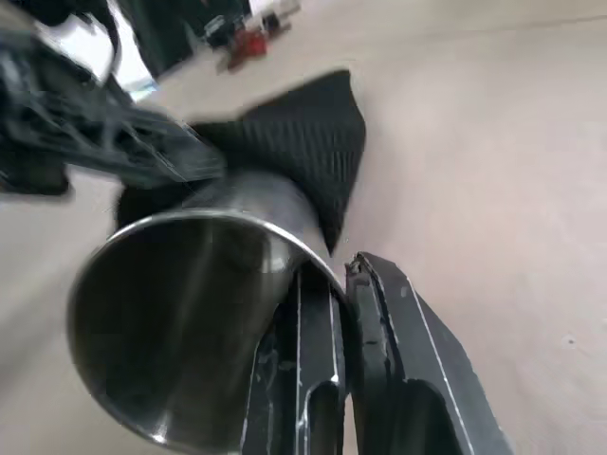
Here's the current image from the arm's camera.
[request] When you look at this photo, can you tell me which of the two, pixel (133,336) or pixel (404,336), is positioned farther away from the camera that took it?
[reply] Pixel (133,336).
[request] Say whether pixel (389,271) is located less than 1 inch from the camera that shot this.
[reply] No.
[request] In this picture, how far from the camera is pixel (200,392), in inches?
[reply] 3.8 inches.
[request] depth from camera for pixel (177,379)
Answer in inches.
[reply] 3.8 inches.
